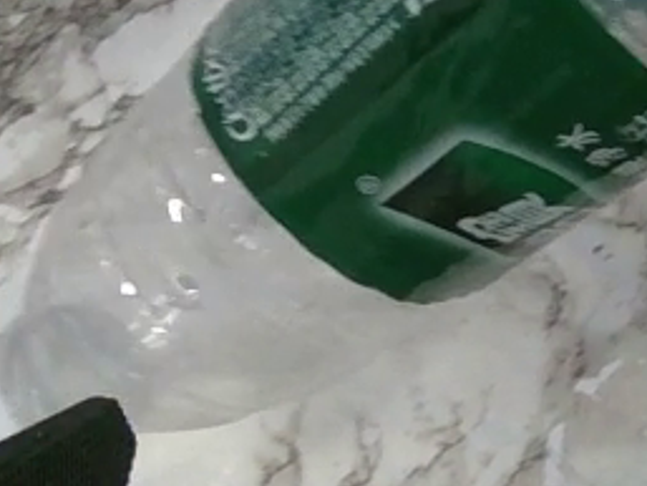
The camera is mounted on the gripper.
Q1. Compare the spot at pixel x=320, y=1 with the spot at pixel x=33, y=207: which one is closer to the camera?
A1. Comparing the spot at pixel x=320, y=1 with the spot at pixel x=33, y=207, the nearer to the camera is the spot at pixel x=320, y=1.

Q2. Compare the spot at pixel x=64, y=479 with the spot at pixel x=273, y=237: which one is closer to the camera?
A2. Comparing the spot at pixel x=64, y=479 with the spot at pixel x=273, y=237, the nearer to the camera is the spot at pixel x=64, y=479.

Q3. Compare the spot at pixel x=33, y=94 with the spot at pixel x=406, y=134: which one is closer to the camera?
A3. Comparing the spot at pixel x=33, y=94 with the spot at pixel x=406, y=134, the nearer to the camera is the spot at pixel x=406, y=134.

Q4. How far is the spot at pixel x=96, y=263 from where the picture was taken?
A4. In camera coordinates, the spot at pixel x=96, y=263 has a depth of 18.1 centimetres.

